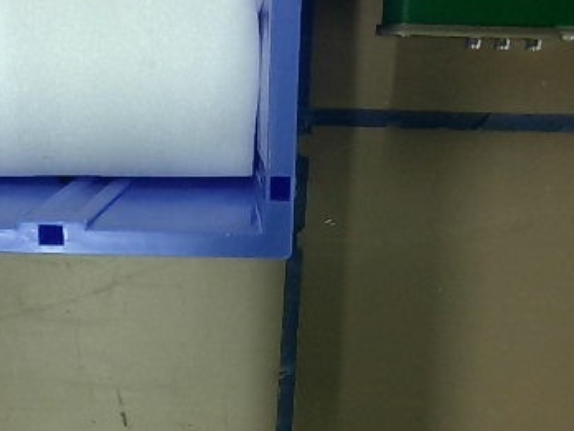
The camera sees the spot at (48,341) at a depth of 46.5 cm.
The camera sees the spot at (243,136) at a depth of 41.7 cm.
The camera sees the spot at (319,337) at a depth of 47.3 cm.
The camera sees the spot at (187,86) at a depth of 41.1 cm.
